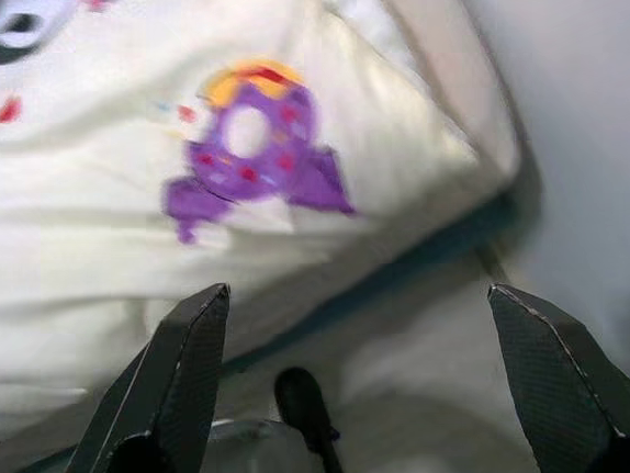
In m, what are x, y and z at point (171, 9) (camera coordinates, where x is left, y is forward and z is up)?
(0.087, 0.274, 0.138)

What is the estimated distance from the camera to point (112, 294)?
25.4 cm

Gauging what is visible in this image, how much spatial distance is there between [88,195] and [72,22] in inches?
4.71

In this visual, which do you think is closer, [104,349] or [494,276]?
[104,349]

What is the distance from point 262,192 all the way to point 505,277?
22.30 inches

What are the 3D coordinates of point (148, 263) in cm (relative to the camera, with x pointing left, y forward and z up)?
(9.3, 25.3, -1.5)

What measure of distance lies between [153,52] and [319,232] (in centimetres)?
14.8

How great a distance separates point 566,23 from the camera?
11.48 inches

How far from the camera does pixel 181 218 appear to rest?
0.828 ft

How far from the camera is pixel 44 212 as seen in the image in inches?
10.37

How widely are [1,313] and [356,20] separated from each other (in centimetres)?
25.8

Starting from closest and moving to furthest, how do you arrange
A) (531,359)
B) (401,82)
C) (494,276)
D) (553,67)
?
(531,359)
(401,82)
(553,67)
(494,276)

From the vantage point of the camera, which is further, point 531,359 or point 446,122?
point 446,122

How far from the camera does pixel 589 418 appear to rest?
0.07 metres

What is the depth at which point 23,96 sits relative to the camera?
0.29m

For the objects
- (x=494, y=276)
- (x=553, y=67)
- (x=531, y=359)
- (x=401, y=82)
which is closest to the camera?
(x=531, y=359)

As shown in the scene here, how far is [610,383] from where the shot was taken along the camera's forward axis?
7.3cm

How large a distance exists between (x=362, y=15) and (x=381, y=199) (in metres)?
0.10

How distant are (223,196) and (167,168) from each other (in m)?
0.04

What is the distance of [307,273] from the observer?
30.2 centimetres

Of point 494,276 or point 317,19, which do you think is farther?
point 494,276

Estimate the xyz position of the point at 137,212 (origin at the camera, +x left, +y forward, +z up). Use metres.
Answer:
(0.100, 0.255, 0.014)

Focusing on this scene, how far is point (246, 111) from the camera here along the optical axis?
24.6cm
